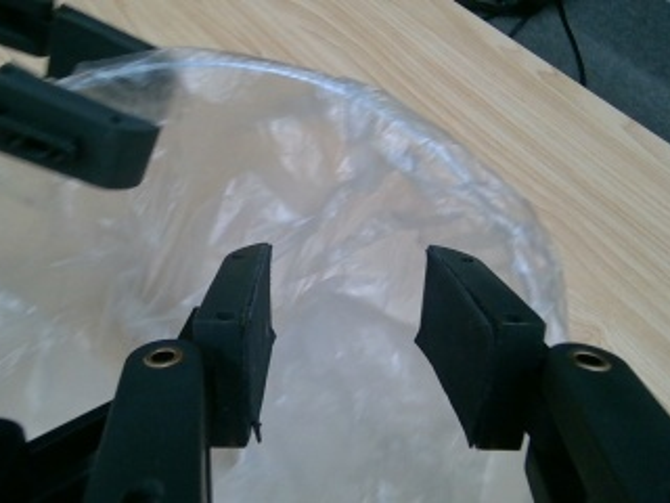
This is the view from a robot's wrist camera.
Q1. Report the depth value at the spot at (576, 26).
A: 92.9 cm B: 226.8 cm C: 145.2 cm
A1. C: 145.2 cm

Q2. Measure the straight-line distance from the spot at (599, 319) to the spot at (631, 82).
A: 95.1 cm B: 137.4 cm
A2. B: 137.4 cm

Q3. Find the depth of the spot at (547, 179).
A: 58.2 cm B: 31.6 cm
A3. B: 31.6 cm

